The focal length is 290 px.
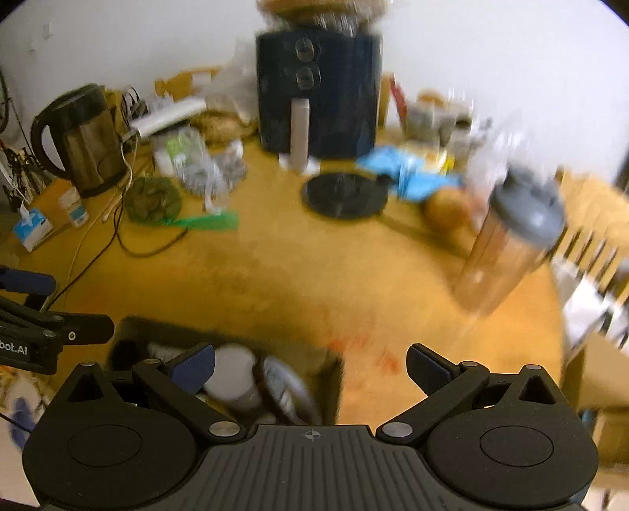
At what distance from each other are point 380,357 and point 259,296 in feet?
0.51

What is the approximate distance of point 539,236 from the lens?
0.19m

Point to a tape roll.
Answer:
(283,385)

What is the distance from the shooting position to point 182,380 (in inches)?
3.56

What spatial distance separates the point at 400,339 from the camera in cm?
29.1

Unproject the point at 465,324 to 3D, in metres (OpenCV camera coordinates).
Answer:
(0.159, 0.056, 0.289)

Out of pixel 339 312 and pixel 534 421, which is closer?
pixel 534 421

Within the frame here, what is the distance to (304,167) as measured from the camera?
0.50 metres

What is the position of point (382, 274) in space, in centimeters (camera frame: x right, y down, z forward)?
(7.5, 0.2, 34.7)

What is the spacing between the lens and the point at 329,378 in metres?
0.26

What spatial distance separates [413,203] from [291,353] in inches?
11.56

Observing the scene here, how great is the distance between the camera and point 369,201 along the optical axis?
42.0cm

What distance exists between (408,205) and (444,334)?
21.5 cm

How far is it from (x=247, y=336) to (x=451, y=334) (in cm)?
22.1

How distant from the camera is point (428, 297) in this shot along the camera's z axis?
0.32 m

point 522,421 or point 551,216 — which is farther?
point 551,216

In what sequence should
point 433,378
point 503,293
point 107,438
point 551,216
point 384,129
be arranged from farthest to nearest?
1. point 384,129
2. point 503,293
3. point 551,216
4. point 433,378
5. point 107,438

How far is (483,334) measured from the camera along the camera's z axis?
0.28 metres
